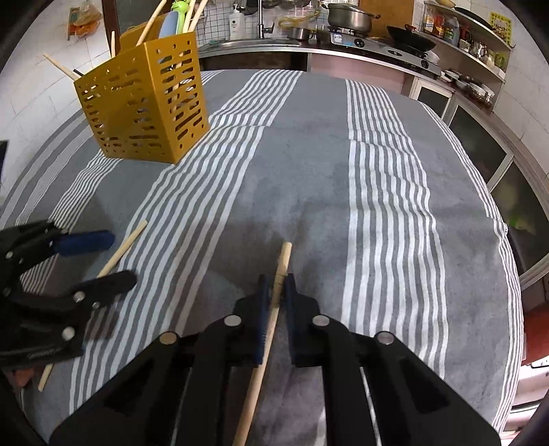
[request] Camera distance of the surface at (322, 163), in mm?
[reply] 186
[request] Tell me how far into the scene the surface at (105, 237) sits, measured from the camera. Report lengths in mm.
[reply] 136
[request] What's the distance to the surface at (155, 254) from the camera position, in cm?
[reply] 13.7
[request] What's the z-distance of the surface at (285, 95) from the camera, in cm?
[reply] 28.1
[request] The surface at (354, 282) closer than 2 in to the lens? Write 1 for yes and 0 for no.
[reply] 0
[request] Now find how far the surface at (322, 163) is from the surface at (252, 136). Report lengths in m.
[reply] 0.083
